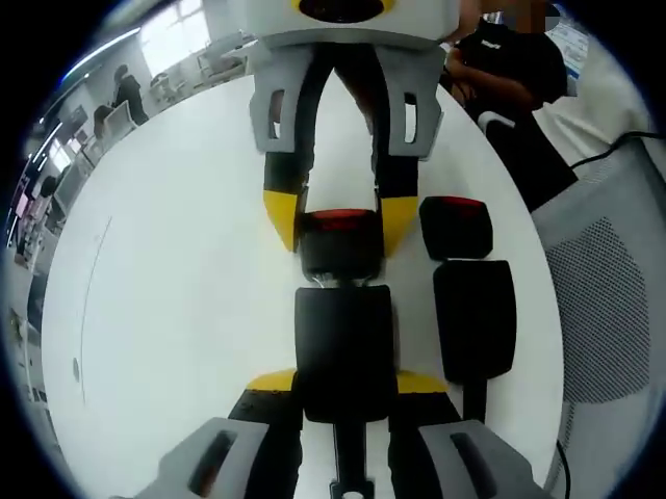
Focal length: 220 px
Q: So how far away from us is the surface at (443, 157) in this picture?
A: 0.20 m
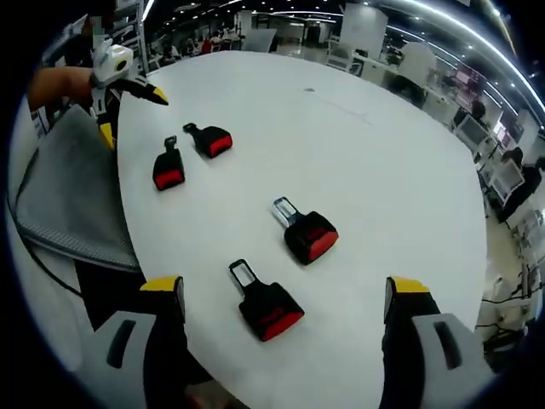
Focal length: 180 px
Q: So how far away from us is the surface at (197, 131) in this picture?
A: 0.30 m
